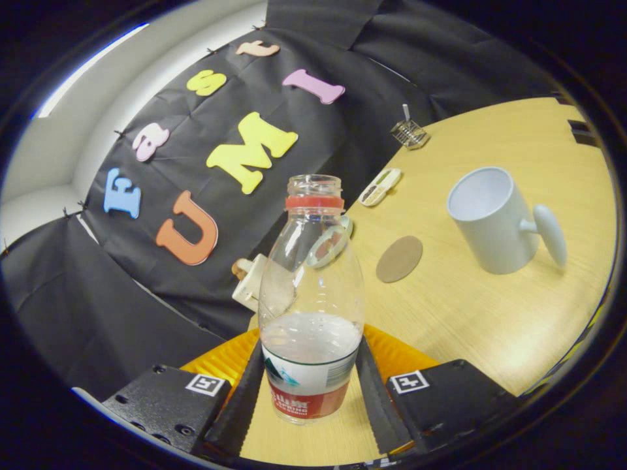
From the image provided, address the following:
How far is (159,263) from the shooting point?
0.791 meters

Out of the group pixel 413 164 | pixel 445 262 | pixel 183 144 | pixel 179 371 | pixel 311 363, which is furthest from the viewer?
pixel 183 144

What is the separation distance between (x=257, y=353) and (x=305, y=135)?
2.952 ft

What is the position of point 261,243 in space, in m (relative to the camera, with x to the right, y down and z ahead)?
(-0.210, 0.041, 0.836)

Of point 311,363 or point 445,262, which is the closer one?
point 311,363

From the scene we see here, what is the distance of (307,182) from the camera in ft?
0.333

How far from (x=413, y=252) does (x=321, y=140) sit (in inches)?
27.72

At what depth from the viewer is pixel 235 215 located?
2.691ft

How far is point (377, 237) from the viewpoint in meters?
0.475

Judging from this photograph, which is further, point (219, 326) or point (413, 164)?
point (219, 326)

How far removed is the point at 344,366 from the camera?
0.095 meters

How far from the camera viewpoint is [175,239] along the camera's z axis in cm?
79.9

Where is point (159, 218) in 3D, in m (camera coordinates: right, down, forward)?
(-0.710, -0.092, 0.779)

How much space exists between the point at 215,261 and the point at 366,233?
2.105 ft

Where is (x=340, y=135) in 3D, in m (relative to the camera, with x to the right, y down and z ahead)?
(0.120, -0.495, 0.812)

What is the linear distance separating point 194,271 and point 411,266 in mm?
871

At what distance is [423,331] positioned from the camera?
0.602 ft

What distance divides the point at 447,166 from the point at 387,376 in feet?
1.675

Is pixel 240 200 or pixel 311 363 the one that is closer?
pixel 311 363

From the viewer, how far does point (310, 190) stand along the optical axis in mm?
101

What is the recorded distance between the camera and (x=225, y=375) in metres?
0.073

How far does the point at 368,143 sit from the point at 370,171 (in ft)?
0.488

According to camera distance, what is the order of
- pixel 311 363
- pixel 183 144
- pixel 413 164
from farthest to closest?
pixel 183 144 > pixel 413 164 > pixel 311 363
